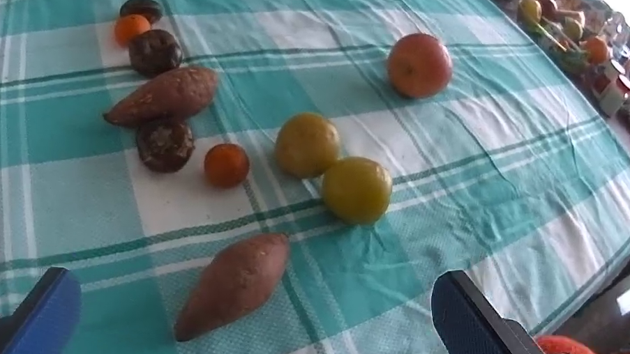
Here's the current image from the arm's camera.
Which way the large orange-red fruit at (419, 64) moves to reach the reddish-brown sweet potato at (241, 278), left or right in the image: left.
versus the large orange-red fruit at (419, 64), the reddish-brown sweet potato in camera depth: closer
the on-screen vertical direction for getting the large orange-red fruit at (419, 64) to the reddish-brown sweet potato is down
